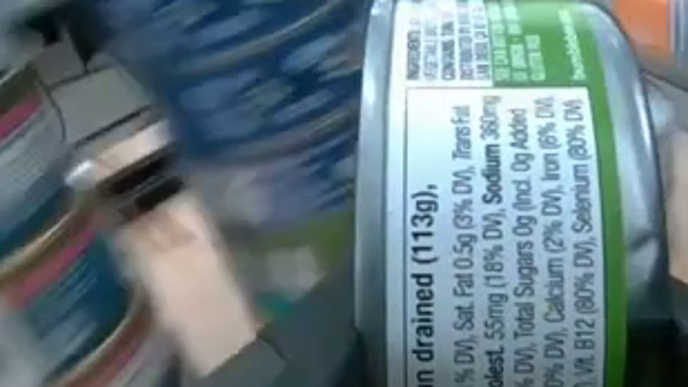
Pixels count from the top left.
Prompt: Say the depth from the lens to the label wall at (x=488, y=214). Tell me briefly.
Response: Its depth is about 8.0 cm.

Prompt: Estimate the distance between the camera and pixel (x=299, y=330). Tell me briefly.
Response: Looks like 8.0 cm.

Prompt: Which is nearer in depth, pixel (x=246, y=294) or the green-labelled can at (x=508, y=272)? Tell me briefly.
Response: Looks like the green-labelled can at (x=508, y=272).

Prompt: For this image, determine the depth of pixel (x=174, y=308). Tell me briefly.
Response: The camera is 38.9 cm from pixel (x=174, y=308).

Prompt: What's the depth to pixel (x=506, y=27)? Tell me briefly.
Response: Approximately 9.3 cm.

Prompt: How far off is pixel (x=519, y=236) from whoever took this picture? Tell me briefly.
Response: Its depth is about 7.9 cm.

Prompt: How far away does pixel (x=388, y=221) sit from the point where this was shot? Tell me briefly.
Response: Approximately 8.1 cm.

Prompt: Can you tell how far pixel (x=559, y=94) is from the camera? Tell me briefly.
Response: The camera is 8.5 cm from pixel (x=559, y=94).

